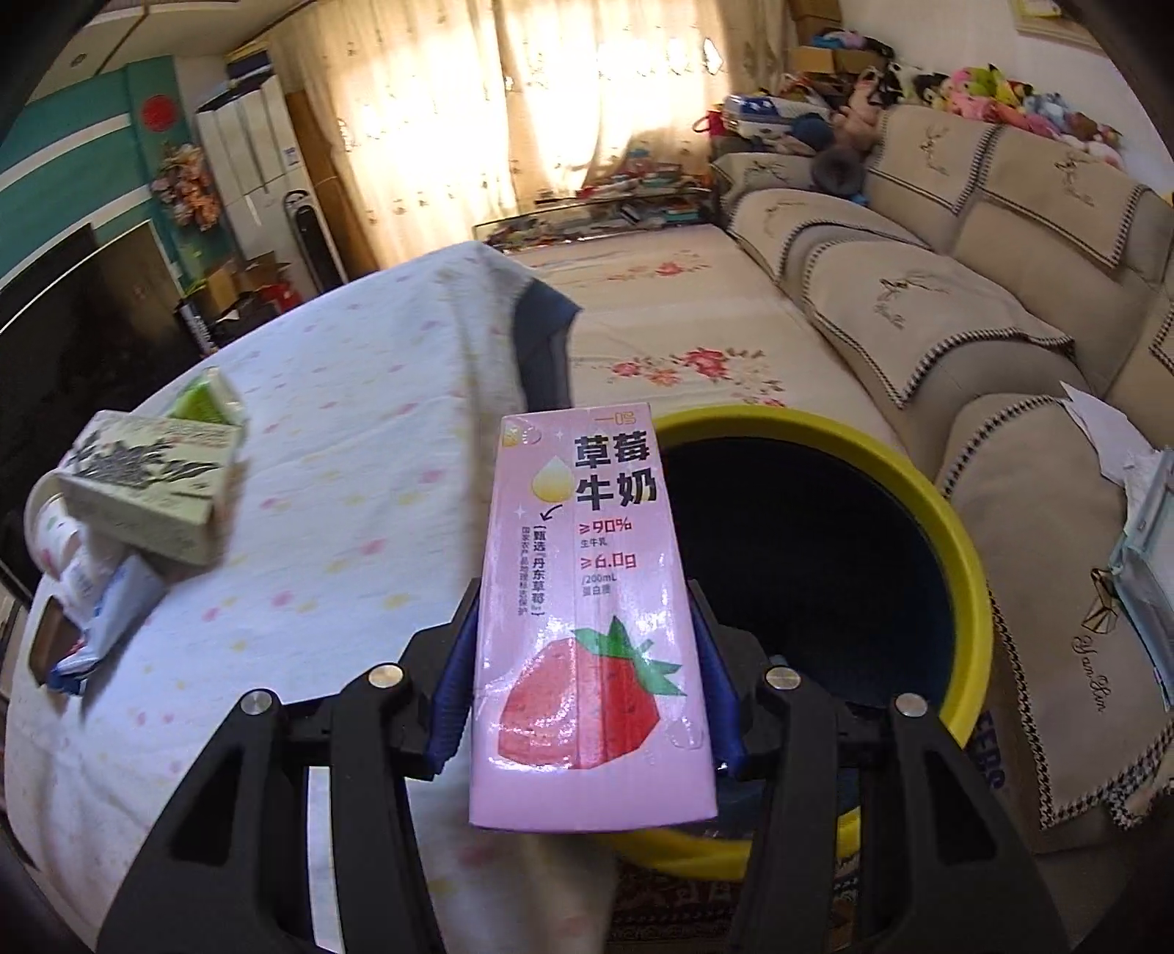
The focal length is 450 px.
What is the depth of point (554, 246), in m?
2.10
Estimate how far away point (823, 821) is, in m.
0.04
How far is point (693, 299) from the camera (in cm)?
140.9
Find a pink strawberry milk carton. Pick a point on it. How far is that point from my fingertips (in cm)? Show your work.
Where the fingertips would meet: at (586, 605), depth ~ 12.9 cm
Pink strawberry milk carton: at (588, 588), depth ~ 10.4 cm
Ahead = object depth - fingertip depth = 10.4 - 12.9 = -2.5 cm
Right of the fingertips ~ 0.0 cm
Down from the fingertips ~ -1.1 cm
Straight-line distance = sqrt(ahead**2 + right**2 + down**2) = sqrt((-2.5)**2 + 0.0**2 + (-1.1)**2) = 2.7 cm
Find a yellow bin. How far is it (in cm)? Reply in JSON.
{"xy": [942, 512], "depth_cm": 17.2}
